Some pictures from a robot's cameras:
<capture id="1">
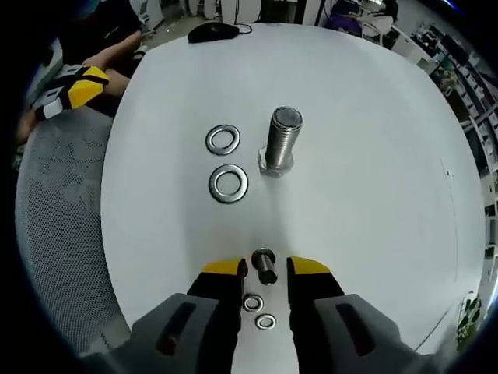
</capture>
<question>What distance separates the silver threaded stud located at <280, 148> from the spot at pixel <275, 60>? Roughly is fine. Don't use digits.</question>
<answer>twenty centimetres</answer>
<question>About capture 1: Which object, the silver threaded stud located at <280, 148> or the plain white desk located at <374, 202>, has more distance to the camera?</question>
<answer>the plain white desk</answer>
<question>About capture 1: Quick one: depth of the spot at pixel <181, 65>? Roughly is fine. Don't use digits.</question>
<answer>twenty centimetres</answer>
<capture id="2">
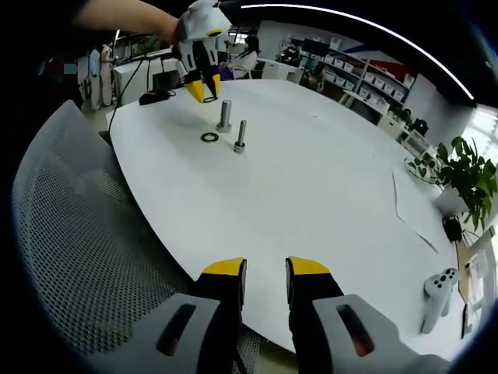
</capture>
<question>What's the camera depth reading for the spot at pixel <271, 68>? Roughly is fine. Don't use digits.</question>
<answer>two hundred eighty-two centimetres</answer>
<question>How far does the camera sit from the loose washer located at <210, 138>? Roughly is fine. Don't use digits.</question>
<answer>thirty-one centimetres</answer>
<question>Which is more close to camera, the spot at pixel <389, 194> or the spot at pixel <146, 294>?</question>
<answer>the spot at pixel <146, 294></answer>
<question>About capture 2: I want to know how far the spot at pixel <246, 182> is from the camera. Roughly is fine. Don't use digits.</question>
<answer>twenty-five centimetres</answer>
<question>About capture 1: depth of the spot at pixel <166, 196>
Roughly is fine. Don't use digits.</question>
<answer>fourteen centimetres</answer>
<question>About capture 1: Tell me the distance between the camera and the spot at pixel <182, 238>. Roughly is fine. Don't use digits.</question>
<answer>thirteen centimetres</answer>
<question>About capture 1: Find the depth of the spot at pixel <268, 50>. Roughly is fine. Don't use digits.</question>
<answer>twenty-two centimetres</answer>
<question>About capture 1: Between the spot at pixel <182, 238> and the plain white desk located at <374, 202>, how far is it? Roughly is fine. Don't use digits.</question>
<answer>twenty centimetres</answer>
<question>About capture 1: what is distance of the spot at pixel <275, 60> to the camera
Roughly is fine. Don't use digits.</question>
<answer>twenty-one centimetres</answer>
